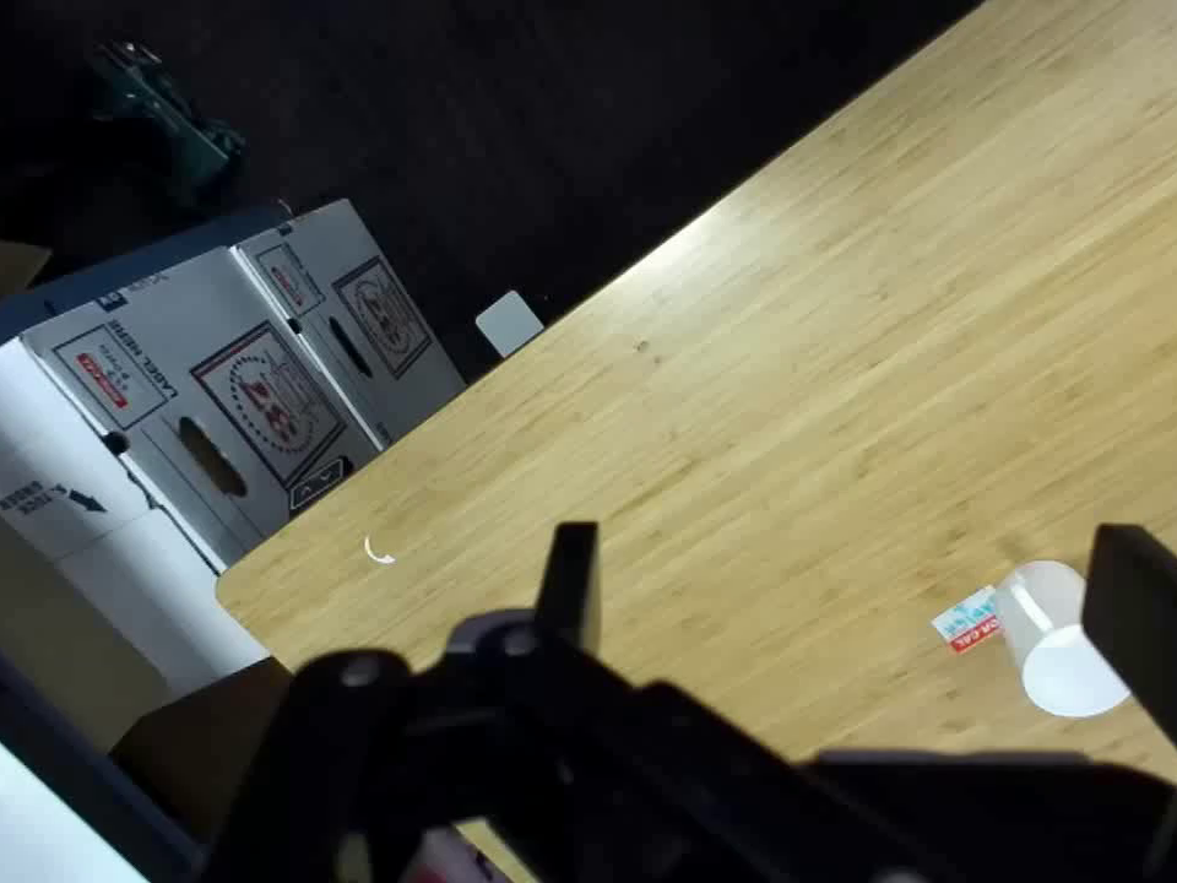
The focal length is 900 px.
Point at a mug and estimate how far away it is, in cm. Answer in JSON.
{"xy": [1068, 668], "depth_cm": 57.3}
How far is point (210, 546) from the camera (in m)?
0.77
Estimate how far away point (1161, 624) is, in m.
0.14
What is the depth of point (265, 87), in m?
1.30
